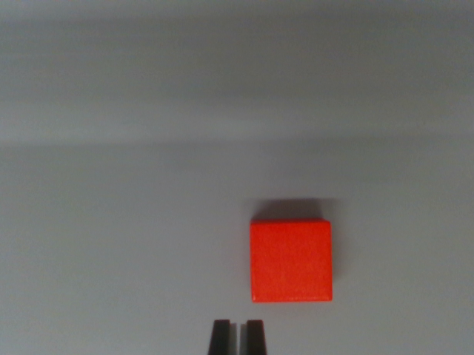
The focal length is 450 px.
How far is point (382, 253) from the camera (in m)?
0.271
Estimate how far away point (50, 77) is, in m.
0.266
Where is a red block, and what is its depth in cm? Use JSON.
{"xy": [290, 251], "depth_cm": 25.0}
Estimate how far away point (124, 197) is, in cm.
26.8
